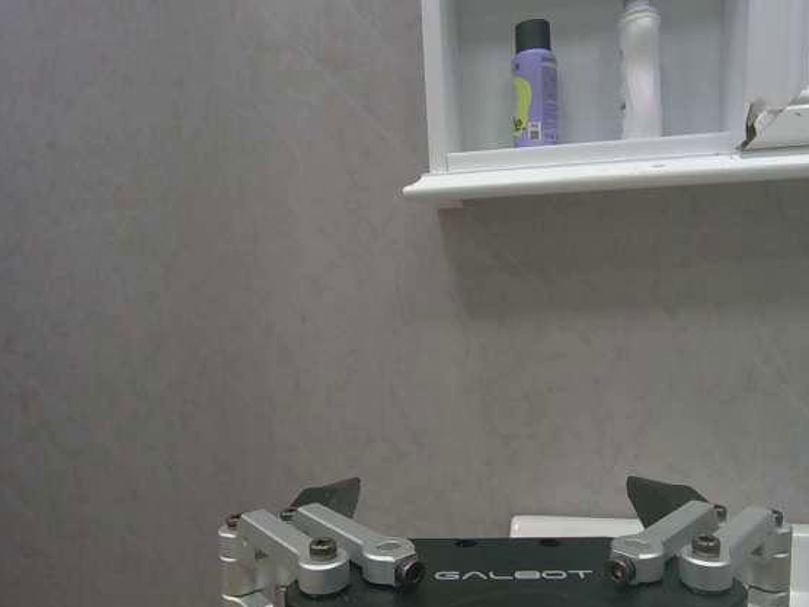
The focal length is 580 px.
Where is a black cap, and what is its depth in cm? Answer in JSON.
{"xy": [531, 35], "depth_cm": 54.2}
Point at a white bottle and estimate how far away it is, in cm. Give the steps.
Location: (639, 25)
Opposite edges: (624, 69), (660, 68)
Span in the image = √((660 - 624)² + (69 - 68)²) = 36 px
True span ≈ 3.3 cm
Depth = focal length × true span / span in the image = 580 × 3.3 / 36 = 53.2 cm
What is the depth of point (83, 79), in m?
0.708
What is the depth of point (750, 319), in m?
0.611
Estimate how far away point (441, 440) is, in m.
0.702
